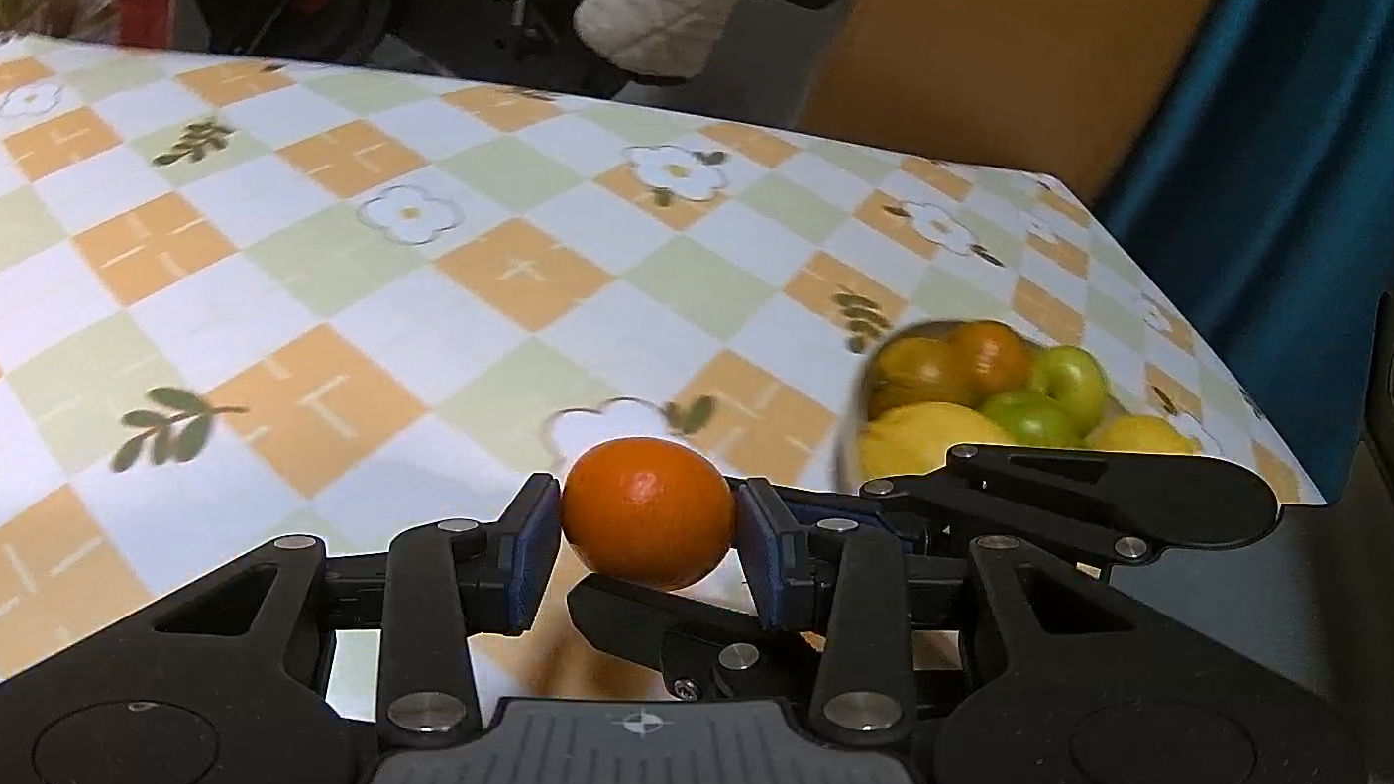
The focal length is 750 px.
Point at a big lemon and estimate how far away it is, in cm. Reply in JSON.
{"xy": [907, 442], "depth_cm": 22.2}
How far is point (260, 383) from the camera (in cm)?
22.1
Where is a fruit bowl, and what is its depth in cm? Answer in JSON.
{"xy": [851, 424], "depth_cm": 24.8}
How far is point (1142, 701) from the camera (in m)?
0.050
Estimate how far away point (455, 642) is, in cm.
7.2
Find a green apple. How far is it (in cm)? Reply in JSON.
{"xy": [1066, 375], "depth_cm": 28.5}
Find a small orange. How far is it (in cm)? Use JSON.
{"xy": [648, 513], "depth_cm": 14.2}
